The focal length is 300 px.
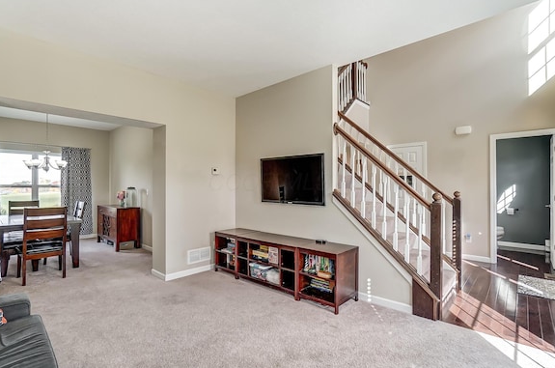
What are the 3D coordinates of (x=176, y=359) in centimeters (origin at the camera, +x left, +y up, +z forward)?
(73, -125, 213)

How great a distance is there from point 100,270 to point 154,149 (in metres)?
1.97

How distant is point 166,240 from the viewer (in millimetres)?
3957

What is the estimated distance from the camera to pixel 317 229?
3717mm

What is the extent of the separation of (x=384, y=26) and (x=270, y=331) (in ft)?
9.48

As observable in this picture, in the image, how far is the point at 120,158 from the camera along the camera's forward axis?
695 cm

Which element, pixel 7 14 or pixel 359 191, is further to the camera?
pixel 359 191

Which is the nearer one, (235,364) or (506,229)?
(235,364)

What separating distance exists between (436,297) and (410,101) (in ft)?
12.7

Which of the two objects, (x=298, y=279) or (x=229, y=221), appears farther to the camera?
(x=229, y=221)

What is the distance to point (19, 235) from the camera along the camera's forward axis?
4.29m

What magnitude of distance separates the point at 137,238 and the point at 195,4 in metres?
4.95

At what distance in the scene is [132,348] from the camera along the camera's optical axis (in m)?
2.28

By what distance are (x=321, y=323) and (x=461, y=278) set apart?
235 cm

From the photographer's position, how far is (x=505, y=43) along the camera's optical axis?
15.2 feet

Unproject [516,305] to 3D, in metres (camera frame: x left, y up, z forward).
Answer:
(-2.42, -1.23, 3.12)

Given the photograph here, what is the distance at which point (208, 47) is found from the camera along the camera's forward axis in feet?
10.2

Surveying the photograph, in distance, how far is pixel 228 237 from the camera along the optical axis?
163 inches

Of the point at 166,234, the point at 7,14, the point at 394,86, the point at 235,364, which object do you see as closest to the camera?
the point at 235,364

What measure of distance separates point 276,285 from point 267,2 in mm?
2867

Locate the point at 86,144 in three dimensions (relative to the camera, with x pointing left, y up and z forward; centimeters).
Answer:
(456, 94, 699)

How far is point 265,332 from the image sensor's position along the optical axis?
254 cm

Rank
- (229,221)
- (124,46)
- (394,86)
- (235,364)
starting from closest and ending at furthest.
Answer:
(235,364)
(124,46)
(229,221)
(394,86)
